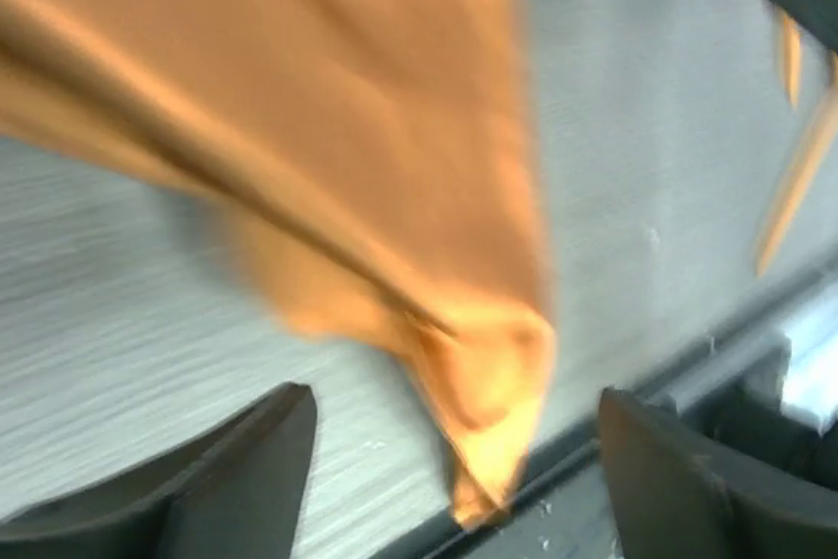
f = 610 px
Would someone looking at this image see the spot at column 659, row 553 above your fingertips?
No.
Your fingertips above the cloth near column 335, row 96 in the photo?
No.
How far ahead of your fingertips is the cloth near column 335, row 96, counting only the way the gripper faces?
I'd say 10.2 cm.
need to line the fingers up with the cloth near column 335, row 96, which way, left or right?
left
